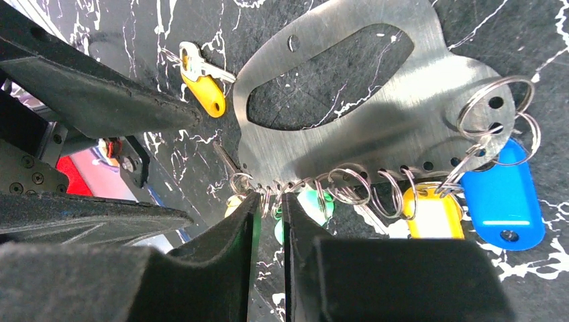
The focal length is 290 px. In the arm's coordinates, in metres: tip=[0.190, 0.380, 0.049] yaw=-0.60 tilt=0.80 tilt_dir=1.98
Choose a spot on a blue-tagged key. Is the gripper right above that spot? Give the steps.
Blue-tagged key: pixel (500, 194)
Going straight down, the gripper lands at: (302, 177)
Offset right in the picture ≈ 0.089 m
Offset up in the picture ≈ 0.026 m (measured in the arm's xy plane; from this camera angle, the point appears below the landing spot)
Picture right, in the arm's axes = (cos(yaw), sin(yaw)) = (cos(-0.60), sin(-0.60)) = (0.825, -0.565)
Picture up, in the arm's axes = (-sin(yaw), cos(yaw)) = (0.565, 0.825)
Move = offset right × picture right + offset up × picture up = 0.089 × (0.825, -0.565) + 0.026 × (0.565, 0.825) = (0.088, -0.029) m
Goal = tip + move = (0.190, 0.380) + (0.088, -0.029) = (0.278, 0.351) m
Length of the move = √(0.088² + (-0.029)²) = 0.093 m
Lined up (within 0.02 m)? 0.093 ≥ 0.02, so no
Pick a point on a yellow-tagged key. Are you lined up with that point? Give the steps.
Yellow-tagged key: pixel (435, 224)
Going straight down, the gripper lands at: (302, 177)
Offset right in the picture ≈ 0.071 m
Offset up in the picture ≈ 0.004 m
Picture right, in the arm's axes = (cos(yaw), sin(yaw)) = (cos(-0.60), sin(-0.60)) = (0.825, -0.565)
Picture up, in the arm's axes = (-sin(yaw), cos(yaw)) = (0.565, 0.825)
Move = offset right × picture right + offset up × picture up = 0.071 × (0.825, -0.565) + 0.004 × (0.565, 0.825) = (0.061, -0.037) m
Goal = tip + move = (0.190, 0.380) + (0.061, -0.037) = (0.251, 0.343) m
Length of the move = √(0.061² + (-0.037)²) = 0.071 m
Lined up (within 0.02 m)? 0.071 ≥ 0.02, so no
